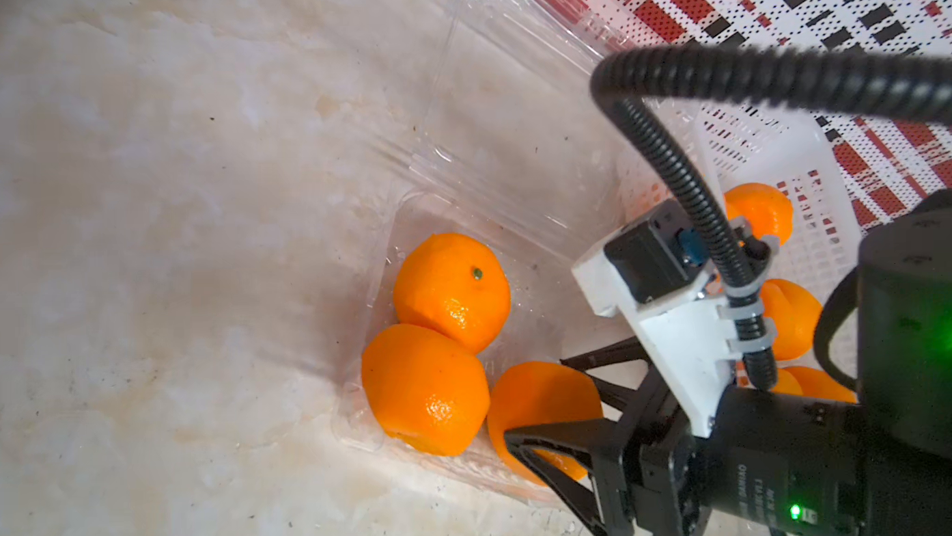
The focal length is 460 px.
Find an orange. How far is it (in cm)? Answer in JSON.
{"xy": [451, 286], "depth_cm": 27.2}
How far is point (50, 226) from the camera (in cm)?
22.5
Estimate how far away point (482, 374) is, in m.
0.261
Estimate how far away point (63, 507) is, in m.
0.202
